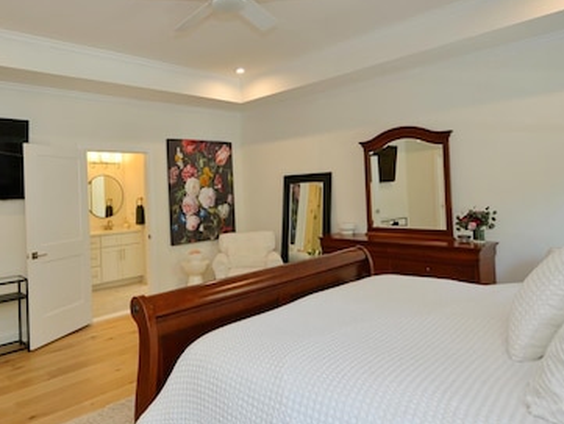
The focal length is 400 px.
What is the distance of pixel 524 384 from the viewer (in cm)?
131

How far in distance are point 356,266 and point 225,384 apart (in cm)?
183

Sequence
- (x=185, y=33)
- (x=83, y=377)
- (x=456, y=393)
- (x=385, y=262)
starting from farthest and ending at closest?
(x=385, y=262) → (x=185, y=33) → (x=83, y=377) → (x=456, y=393)

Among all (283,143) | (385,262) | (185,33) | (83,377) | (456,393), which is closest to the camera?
(456,393)

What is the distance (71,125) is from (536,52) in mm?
4206

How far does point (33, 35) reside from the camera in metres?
3.11

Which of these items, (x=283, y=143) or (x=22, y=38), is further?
(x=283, y=143)

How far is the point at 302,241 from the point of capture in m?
5.11

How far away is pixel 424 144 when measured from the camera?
168 inches

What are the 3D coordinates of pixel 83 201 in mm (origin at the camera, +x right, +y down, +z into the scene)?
(-2129, -116, 3994)

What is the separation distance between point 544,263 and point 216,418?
1.33 m

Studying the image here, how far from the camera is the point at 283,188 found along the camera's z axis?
17.4 feet

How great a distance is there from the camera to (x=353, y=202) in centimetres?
478

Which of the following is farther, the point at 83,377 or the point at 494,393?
the point at 83,377

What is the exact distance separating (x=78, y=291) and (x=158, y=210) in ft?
4.47

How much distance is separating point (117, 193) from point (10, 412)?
4485 mm

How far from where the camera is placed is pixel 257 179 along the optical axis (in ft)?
18.6

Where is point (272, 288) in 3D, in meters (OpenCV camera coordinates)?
(-0.07, 0.41, 2.17)

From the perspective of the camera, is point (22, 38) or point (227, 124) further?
point (227, 124)

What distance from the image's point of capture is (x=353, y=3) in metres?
3.32

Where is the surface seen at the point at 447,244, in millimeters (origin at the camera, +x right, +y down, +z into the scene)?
(1352, 287, 3824)

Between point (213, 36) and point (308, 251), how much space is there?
267 cm

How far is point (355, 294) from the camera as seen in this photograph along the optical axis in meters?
2.26
